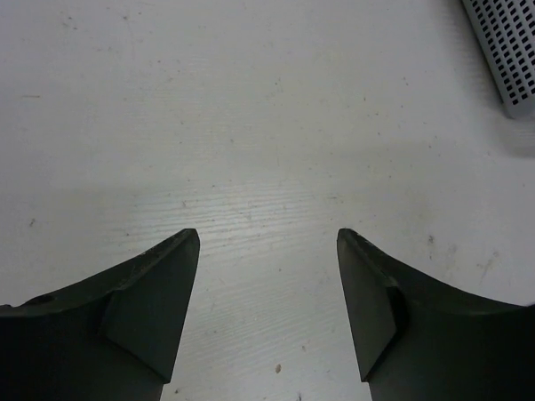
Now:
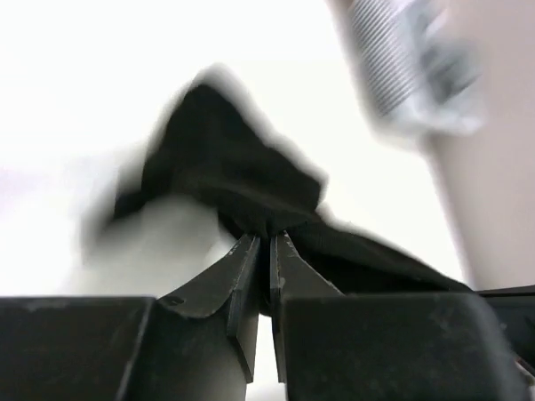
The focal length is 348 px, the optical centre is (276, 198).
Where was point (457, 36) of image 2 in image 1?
out of view
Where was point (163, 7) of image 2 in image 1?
[181, 14]
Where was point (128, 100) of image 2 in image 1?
[134, 166]
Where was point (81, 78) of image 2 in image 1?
[62, 147]
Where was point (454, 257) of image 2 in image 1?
out of view
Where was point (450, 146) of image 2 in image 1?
out of view
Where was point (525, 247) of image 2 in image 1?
out of view
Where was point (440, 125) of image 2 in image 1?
out of view
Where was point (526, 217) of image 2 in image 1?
out of view
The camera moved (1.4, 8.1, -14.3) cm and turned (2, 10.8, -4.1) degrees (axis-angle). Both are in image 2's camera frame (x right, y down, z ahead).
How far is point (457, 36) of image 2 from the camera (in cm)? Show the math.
Match in image 1: out of view, so can't triangulate
Depth: about 76.0 cm
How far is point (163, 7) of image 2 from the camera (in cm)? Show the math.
Match in image 1: (181, 14)
Lens distortion: small
Without the rotation = (181, 14) rotated by (-2, -10.8, 4.1) degrees = (123, 8)
Disparity in x = 123 - 163 = -40 px
Pixels from centre = 123 - 276 = -153 px
Depth = (focal length * move right - pixels from centre * move ahead) / disparity = (348 * 1.4 - (-153) * (-14.3)) / (-40) = (487.2 - 2187.9) / (-40) = -1700.7 / (-40) = 42.5 cm
